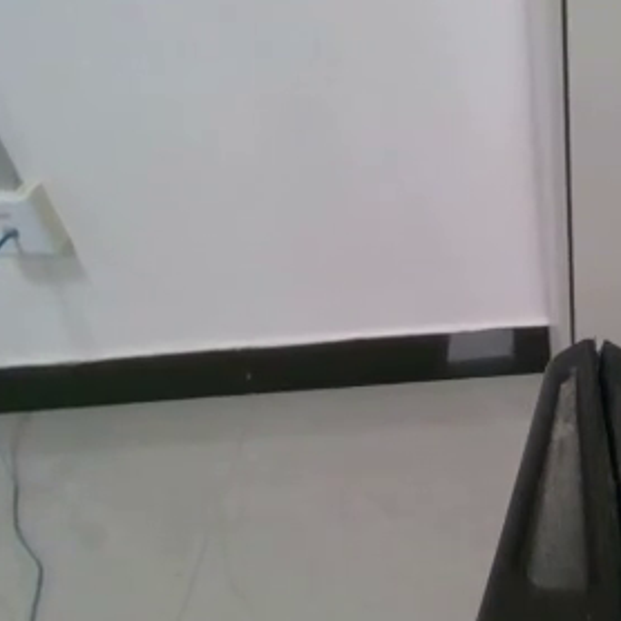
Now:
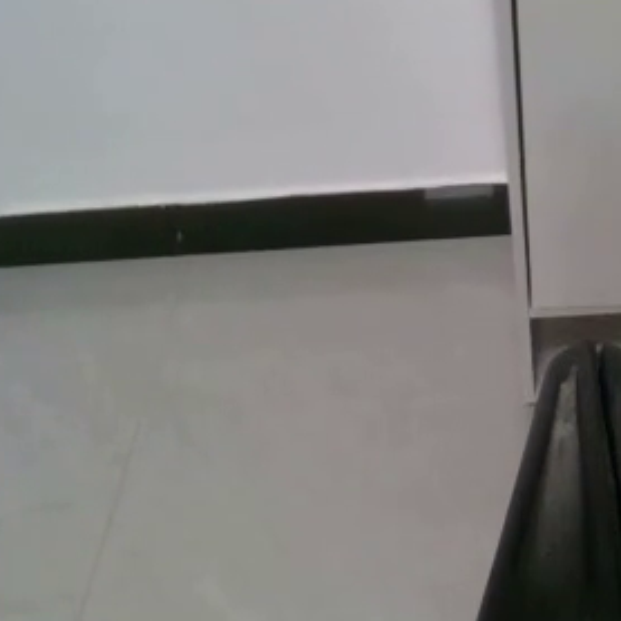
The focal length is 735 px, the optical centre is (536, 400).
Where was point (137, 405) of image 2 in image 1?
[204, 527]
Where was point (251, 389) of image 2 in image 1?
[311, 511]
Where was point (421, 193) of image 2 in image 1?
[467, 335]
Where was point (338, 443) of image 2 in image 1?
[392, 559]
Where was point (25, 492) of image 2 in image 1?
[96, 608]
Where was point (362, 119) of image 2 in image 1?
[420, 272]
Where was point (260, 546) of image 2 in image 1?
out of view
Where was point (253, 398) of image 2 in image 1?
[313, 519]
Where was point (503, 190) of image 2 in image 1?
[543, 331]
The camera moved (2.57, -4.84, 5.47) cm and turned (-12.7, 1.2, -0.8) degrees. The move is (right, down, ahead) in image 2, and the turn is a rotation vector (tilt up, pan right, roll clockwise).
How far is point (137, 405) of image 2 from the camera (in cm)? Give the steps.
Match in image 1: (204, 527)
Lens distortion: small
Without the rotation = (204, 527) rotated by (12.7, -1.2, 0.8) degrees = (189, 359)
Shift in x = 189 − 137 = 52 px
Pixels from centre = 189 − 536 = -347 px
Depth = (focal length × move right − pixels from centre × move ahead) ÷ shift = (735 × 2.57 − (-347) × 5.47) ÷ 52 = (1888.95 − (-1898.09)) ÷ 52 = 3787.04 ÷ 52 = 72.8 cm
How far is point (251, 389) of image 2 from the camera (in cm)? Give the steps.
Match in image 1: (311, 511)
Lens distortion: small
Without the rotation = (311, 511) rotated by (12.7, -1.2, 0.8) degrees = (296, 344)
Shift in x = 296 − 251 = 45 px
Pixels from centre = 296 − 536 = -240 px
Depth = (focal length × move right − pixels from centre × move ahead) ÷ shift = (735 × 2.57 − (-240) × 5.47) ÷ 45 = (1888.95 − (-1312.8)) ÷ 45 = 3201.75 ÷ 45 = 71.2 cm
